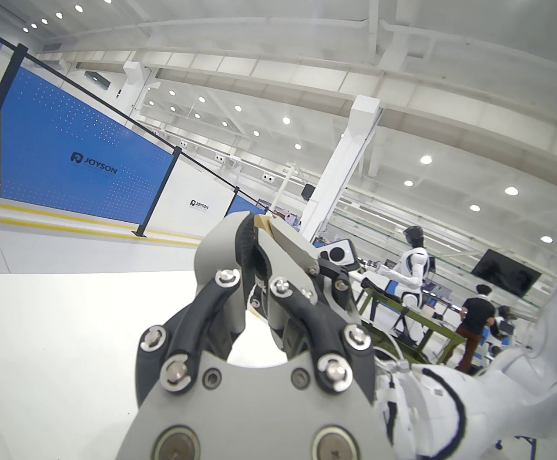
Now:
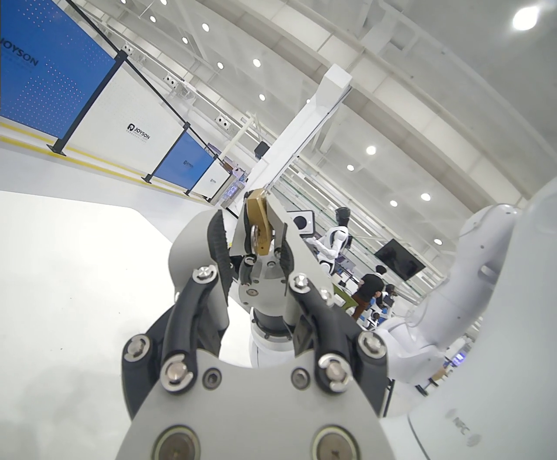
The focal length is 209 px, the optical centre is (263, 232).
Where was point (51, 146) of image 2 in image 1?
[135, 232]
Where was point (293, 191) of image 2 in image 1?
[350, 223]
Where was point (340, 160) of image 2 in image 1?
[394, 179]
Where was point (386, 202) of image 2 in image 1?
[465, 209]
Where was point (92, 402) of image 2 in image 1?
out of view
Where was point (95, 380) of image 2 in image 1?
hidden
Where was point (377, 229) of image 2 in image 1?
[464, 242]
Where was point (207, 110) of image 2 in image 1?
[252, 172]
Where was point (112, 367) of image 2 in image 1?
hidden
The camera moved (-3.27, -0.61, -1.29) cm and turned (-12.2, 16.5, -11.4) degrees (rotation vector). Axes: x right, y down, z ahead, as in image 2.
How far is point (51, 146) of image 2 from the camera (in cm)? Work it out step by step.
In image 1: (135, 232)
Lens distortion: too large to triangulate
Depth ~ 194.0 cm
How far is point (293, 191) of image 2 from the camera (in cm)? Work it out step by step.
In image 1: (350, 223)
Lens distortion: small
With the camera's turn undone = (350, 223) rotated by (12.2, -16.5, 11.4) degrees = (291, 191)
Disparity in x = 291 - 293 = -2 px, too small to triangulate
Depth ~ 707.3 cm
